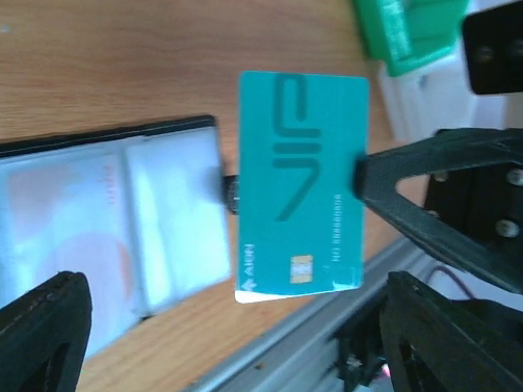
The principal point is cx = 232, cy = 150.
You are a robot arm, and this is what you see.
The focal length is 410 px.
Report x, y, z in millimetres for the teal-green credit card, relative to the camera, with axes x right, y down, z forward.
27, -11, 153
